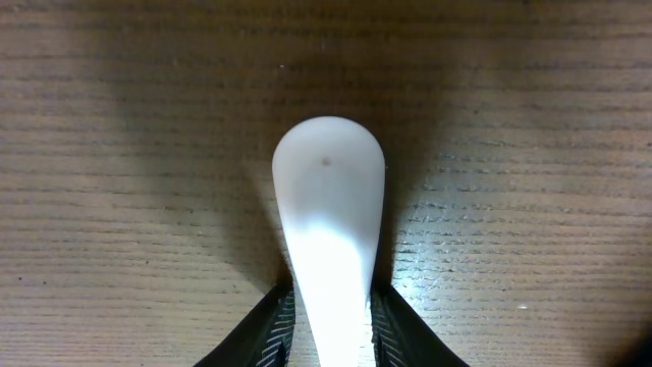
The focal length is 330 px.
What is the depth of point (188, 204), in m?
0.07
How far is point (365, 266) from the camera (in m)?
0.08
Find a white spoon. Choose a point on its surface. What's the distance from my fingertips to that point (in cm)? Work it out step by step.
Where the fingertips would meet: pixel (325, 301), depth ≈ 9.5 cm
White spoon: pixel (329, 161), depth ≈ 6.5 cm
Forward = object depth - fingertip depth = 6.5 - 9.5 = -3.0 cm
Right of the fingertips ≈ 0.1 cm
Down from the fingertips ≈ -3.8 cm
Straight-line distance = √(forward² + right² + down²) = √((-3.0)² + 0.1² + (-3.8)²) = 4.8 cm
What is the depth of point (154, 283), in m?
0.09
